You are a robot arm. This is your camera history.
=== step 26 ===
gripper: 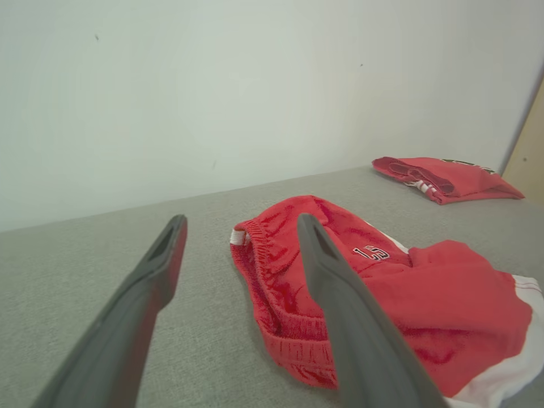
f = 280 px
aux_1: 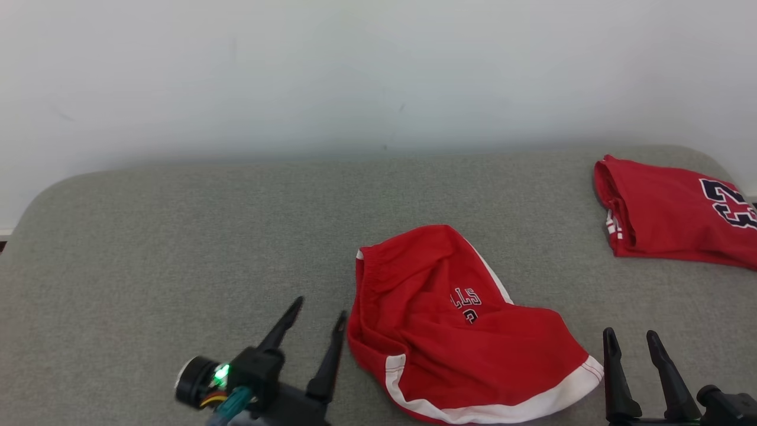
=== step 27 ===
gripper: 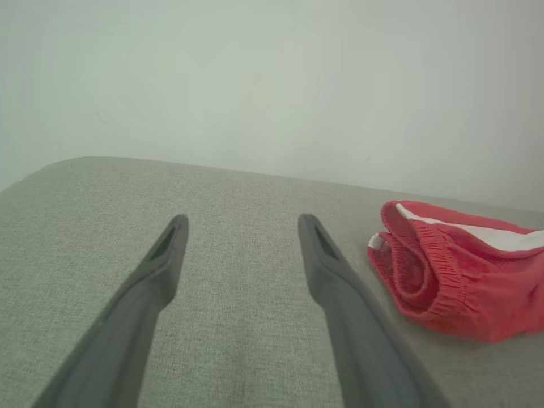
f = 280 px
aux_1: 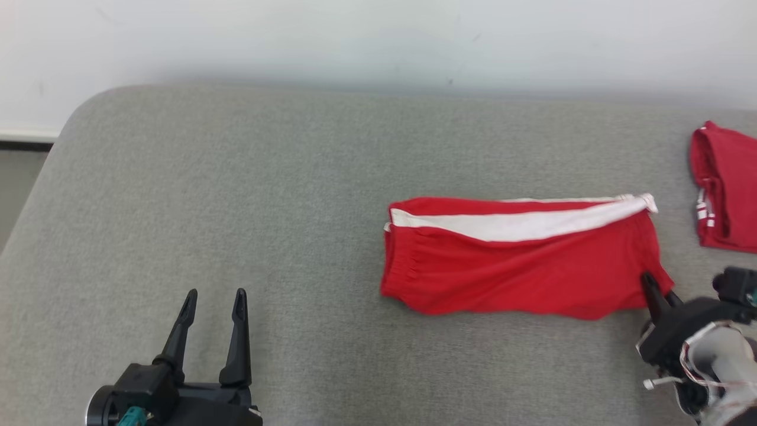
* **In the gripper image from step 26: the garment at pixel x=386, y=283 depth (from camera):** 22.6 cm.
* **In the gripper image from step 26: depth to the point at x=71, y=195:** 48.9 cm.
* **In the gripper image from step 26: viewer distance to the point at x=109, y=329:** 5.8 cm.
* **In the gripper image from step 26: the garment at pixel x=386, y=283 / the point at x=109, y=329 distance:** 21.4 cm.
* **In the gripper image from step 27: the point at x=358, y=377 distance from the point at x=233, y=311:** 16.1 cm.
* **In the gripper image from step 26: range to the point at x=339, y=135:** 75.3 cm.
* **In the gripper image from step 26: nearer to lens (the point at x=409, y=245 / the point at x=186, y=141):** The point at x=409, y=245.
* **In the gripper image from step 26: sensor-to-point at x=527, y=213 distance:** 46.9 cm.
